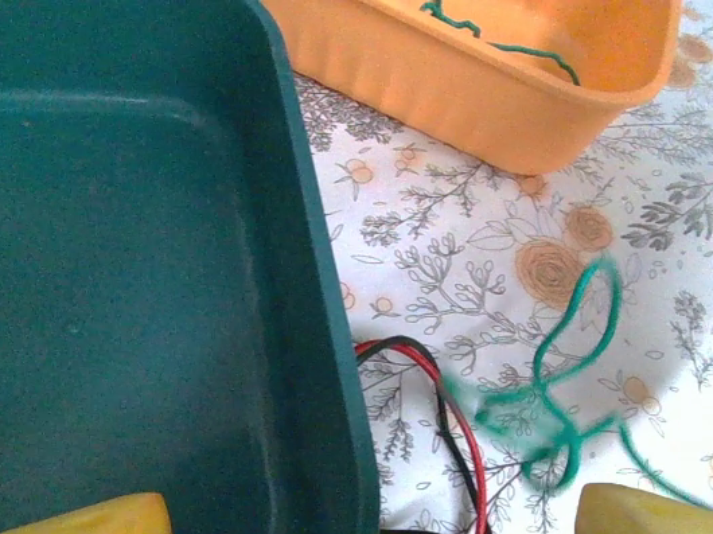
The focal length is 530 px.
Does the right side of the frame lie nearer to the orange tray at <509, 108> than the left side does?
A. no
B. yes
B.
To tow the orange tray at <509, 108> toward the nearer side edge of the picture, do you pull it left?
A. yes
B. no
B.
